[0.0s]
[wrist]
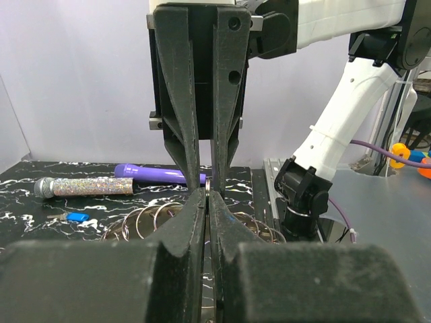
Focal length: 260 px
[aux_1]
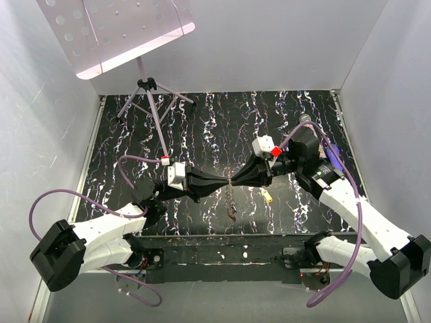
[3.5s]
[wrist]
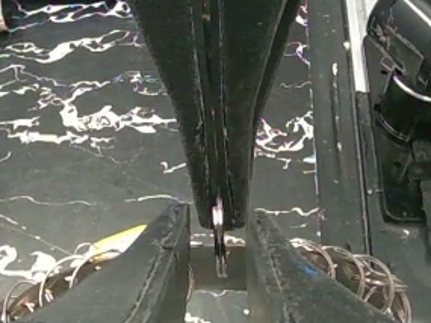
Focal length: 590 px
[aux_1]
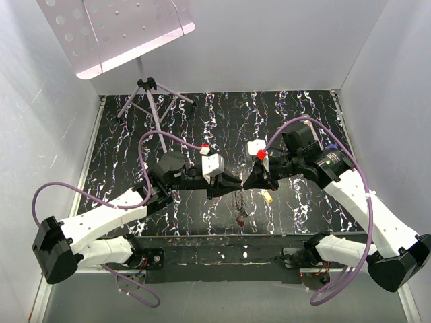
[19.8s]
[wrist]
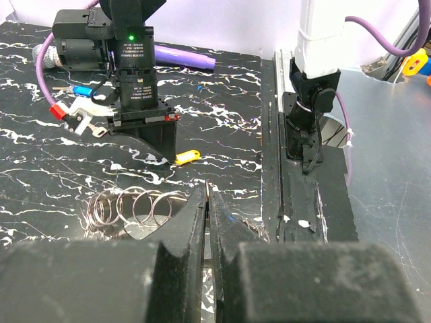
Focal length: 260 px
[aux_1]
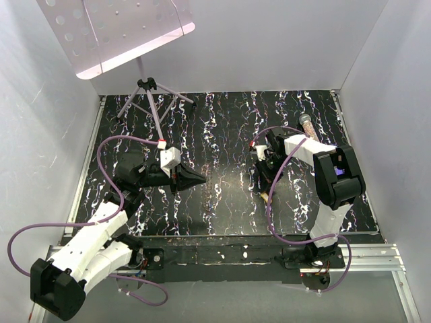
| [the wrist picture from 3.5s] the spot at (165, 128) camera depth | 50.1 cm |
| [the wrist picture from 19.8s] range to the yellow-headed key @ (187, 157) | 47.3 cm |
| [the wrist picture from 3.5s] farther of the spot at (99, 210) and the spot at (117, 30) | The spot at (117, 30) |
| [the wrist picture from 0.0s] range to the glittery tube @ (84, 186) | 62.1 cm |
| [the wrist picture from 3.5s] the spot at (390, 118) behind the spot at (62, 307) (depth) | 39.0 cm |
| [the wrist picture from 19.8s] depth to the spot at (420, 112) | 63.0 cm |
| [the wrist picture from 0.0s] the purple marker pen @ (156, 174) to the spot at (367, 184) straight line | 53.8 cm |
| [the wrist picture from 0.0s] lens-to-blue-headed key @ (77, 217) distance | 56.5 cm |
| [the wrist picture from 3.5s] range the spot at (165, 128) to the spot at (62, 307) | 42.0 cm |
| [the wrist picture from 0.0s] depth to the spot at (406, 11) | 34.3 cm |
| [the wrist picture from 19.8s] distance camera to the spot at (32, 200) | 40.2 cm |
